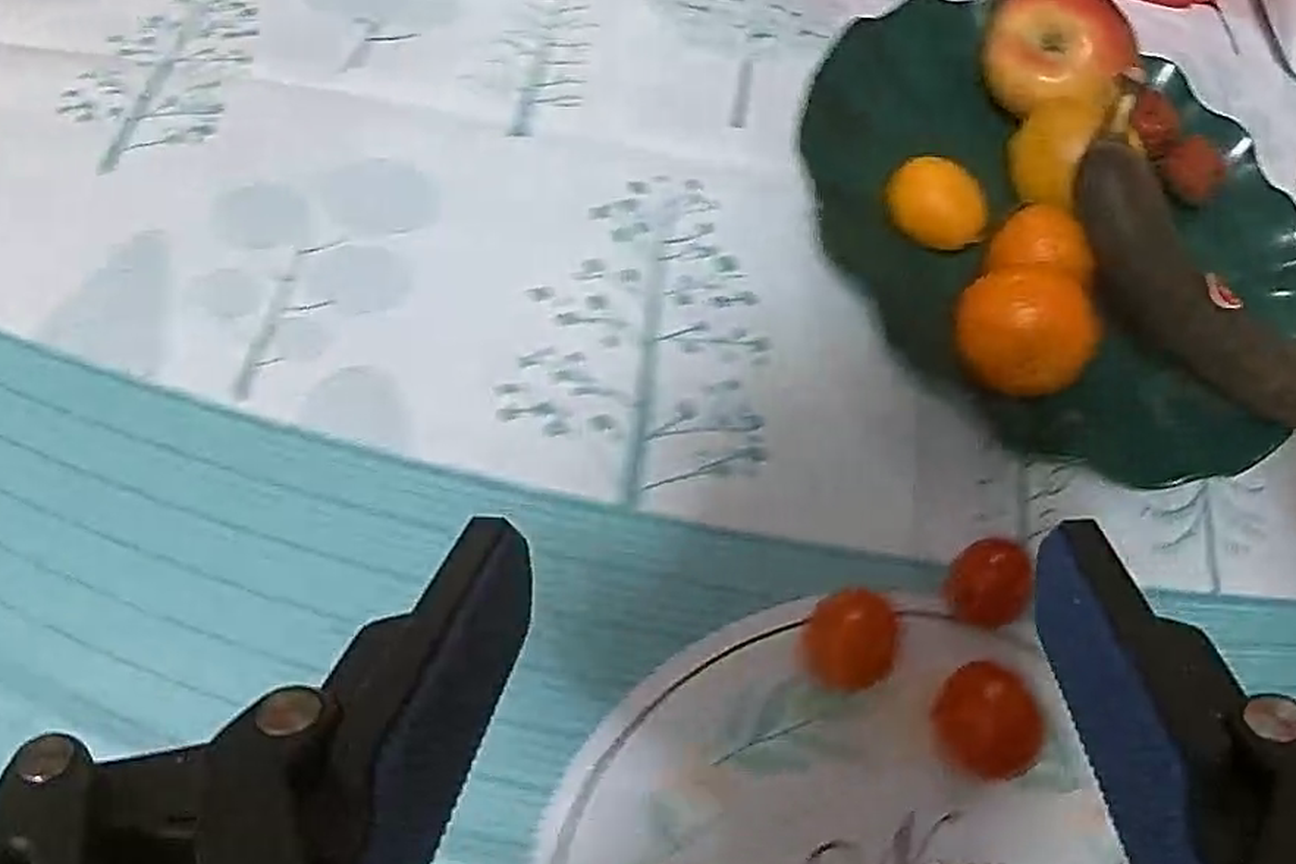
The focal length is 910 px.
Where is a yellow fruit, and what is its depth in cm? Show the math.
Position in the image: (935, 201)
Edge pixels: (889, 179), (985, 227)
Span in pixels = sqrt((985 - 889)**2 + (227 - 179)**2) = 107 px
Real span ~ 3.9 cm
Depth = focal length * real span / span in pixels = 910 * 3.9 / 107 = 33.2 cm
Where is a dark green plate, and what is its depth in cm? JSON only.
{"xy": [894, 94], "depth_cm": 36.9}
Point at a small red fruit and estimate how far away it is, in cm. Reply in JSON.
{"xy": [992, 578], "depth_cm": 24.9}
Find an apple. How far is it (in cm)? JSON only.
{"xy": [1057, 41], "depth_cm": 35.0}
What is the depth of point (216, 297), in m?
0.261
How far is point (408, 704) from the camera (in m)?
0.076
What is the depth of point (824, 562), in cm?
26.4
